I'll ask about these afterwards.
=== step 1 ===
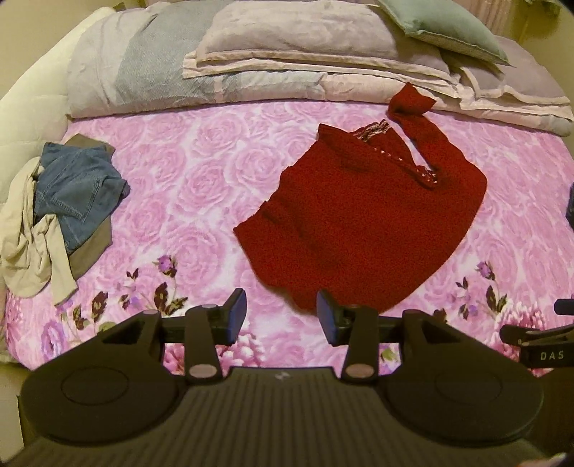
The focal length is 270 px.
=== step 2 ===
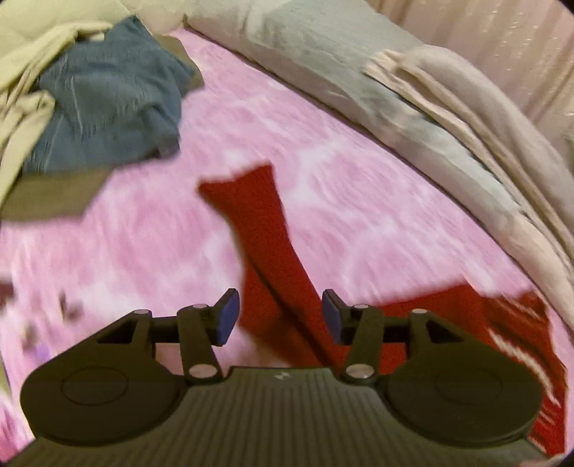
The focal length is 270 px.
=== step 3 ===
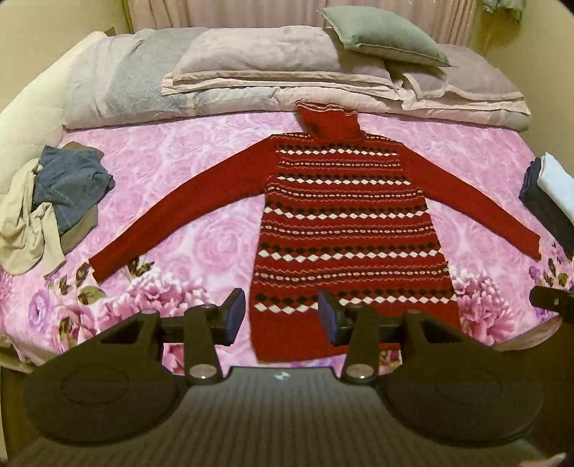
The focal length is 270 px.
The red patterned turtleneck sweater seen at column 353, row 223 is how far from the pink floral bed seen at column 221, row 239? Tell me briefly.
Around 27.9 cm.

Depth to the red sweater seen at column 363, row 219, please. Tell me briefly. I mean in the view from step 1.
Approximately 48.3 cm.

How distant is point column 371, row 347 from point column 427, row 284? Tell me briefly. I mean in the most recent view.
Looks like 49.2 cm.

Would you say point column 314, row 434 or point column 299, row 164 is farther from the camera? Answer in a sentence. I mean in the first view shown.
The farther one is point column 299, row 164.

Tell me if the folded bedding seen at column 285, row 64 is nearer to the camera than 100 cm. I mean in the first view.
yes

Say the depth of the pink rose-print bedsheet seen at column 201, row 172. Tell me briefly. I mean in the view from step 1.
56.0 cm from the camera.

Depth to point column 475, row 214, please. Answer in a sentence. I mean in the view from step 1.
It's about 48.0 cm away.

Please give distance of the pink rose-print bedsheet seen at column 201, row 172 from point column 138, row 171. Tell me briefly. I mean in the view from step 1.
Approximately 17.0 cm.

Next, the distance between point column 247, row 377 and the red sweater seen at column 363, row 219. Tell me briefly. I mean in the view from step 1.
About 45.7 cm.

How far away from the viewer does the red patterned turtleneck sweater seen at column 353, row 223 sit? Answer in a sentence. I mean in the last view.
The camera is 55.8 cm from the red patterned turtleneck sweater seen at column 353, row 223.

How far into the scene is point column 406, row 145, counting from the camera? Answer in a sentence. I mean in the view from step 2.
I'd estimate 38.8 cm.

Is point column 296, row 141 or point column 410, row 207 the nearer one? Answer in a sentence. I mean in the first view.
Point column 410, row 207 is the nearer one.

